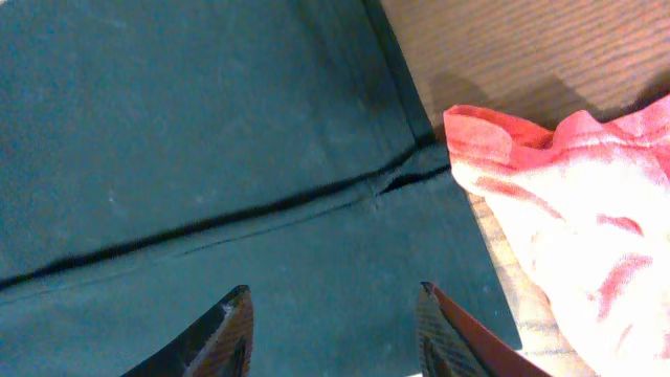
<question>Say how far the tool tip is from the coral-red garment located at x=571, y=182. [centimetres]</question>
<answer>Distance from the claw tips to the coral-red garment located at x=571, y=182 is estimated at 12.7 cm.</answer>
